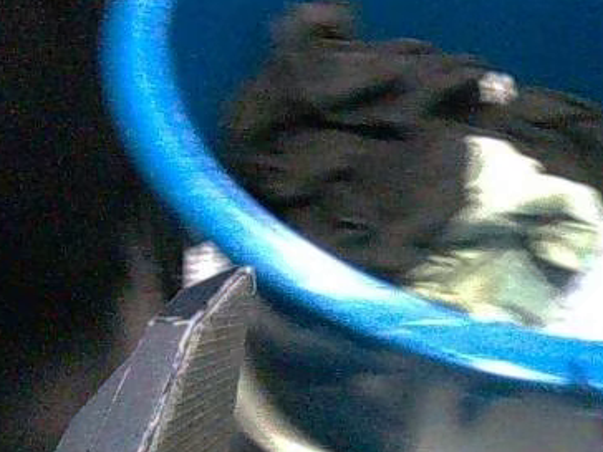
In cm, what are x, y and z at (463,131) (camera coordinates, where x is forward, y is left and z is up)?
(33.1, -8.2, 4.7)

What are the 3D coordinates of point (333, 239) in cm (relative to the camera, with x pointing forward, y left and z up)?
(30.2, -1.5, -0.6)

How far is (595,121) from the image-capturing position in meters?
0.388

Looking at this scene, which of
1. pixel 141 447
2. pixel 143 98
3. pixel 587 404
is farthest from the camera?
pixel 143 98

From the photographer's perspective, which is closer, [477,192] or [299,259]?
[299,259]

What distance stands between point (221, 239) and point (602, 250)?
228 millimetres

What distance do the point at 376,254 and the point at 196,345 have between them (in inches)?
8.81

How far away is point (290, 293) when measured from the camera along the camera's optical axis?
0.153 m

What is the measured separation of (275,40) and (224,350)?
0.242m

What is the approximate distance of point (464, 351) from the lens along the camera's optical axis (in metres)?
0.137

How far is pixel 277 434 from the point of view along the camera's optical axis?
232 millimetres

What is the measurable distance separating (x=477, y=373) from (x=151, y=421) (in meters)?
0.083

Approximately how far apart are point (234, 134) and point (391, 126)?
0.239 ft

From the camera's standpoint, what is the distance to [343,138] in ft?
1.002

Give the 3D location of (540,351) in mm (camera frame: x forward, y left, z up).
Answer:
(136, -50, -26)

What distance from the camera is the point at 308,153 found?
1.004 feet

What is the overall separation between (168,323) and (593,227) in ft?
0.937

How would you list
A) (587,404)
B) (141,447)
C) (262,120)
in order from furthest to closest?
(262,120)
(587,404)
(141,447)

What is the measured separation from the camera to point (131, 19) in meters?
0.228

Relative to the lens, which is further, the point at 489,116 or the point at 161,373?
the point at 489,116

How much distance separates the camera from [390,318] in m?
0.144

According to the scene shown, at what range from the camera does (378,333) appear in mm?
142
